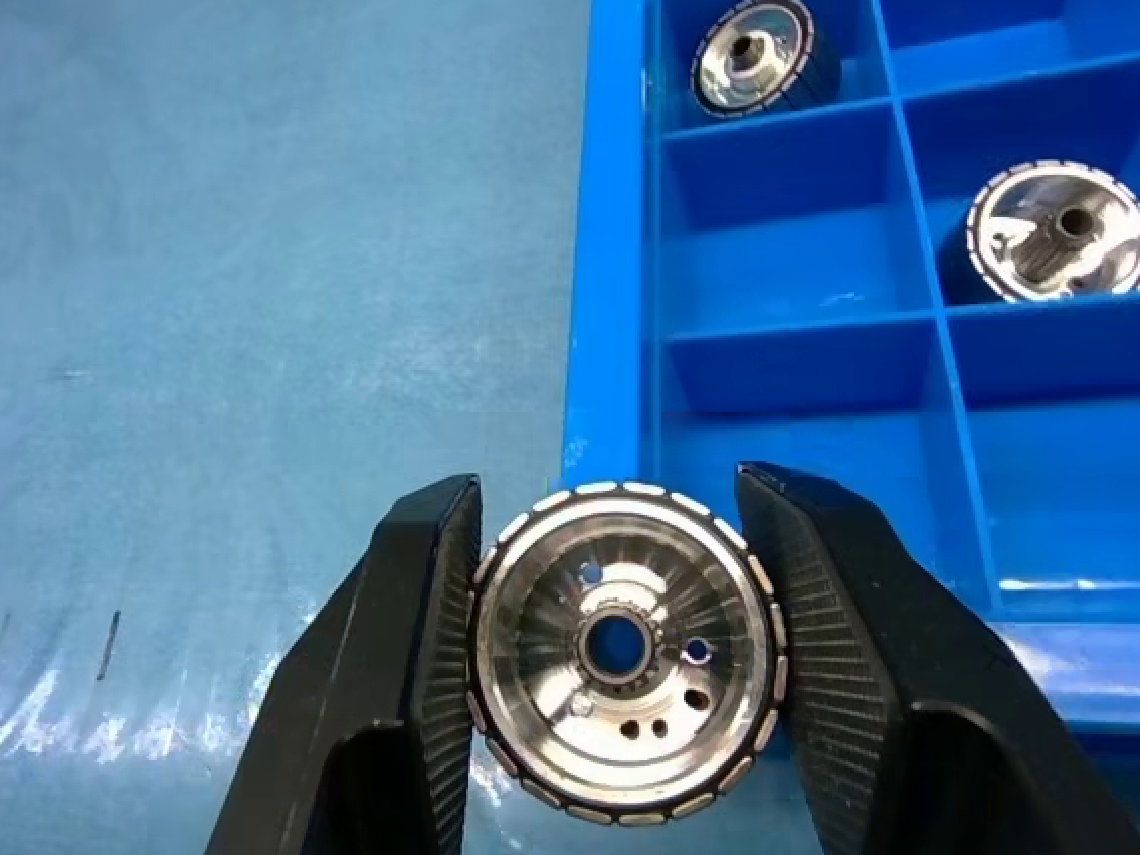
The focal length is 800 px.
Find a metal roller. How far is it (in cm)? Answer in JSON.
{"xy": [628, 662], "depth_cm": 9.4}
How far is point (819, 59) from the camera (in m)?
0.181
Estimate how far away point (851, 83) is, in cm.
19.4
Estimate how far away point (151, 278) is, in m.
0.282
